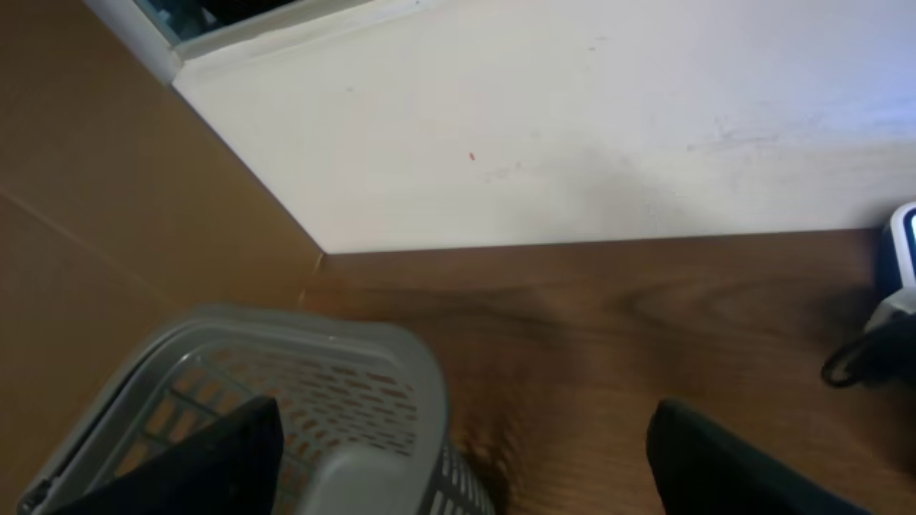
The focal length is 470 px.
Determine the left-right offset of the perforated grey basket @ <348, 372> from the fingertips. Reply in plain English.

Lining my fingers up with the perforated grey basket @ <348, 372> takes a sideways move of 0.085m left.

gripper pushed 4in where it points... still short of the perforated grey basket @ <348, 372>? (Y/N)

Y.

